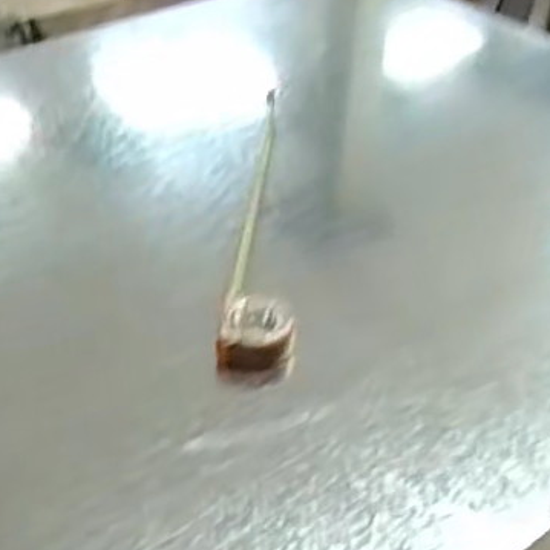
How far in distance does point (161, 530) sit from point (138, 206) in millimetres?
362

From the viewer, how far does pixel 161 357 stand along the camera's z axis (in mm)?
693

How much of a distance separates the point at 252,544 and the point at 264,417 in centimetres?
11.2

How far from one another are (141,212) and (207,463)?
302 mm

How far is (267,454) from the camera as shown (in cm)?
59.3

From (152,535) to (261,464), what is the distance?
0.297 feet

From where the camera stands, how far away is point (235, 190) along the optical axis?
85.7 cm

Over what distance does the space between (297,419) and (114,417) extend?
0.441ft

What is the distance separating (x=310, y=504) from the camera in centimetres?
56.0

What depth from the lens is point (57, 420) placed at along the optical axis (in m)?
0.637

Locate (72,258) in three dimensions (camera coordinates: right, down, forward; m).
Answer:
(-0.180, -0.014, 0.776)

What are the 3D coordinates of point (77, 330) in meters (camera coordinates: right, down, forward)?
(-0.164, 0.046, 0.721)

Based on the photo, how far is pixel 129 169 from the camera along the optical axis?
2.819 ft

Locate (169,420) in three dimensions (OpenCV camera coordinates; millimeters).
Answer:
(-76, 104, 619)

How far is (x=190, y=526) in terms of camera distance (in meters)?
0.544

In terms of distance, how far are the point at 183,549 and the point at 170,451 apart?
0.081m

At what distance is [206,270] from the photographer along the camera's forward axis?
0.750 metres

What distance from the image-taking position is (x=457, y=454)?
604 mm
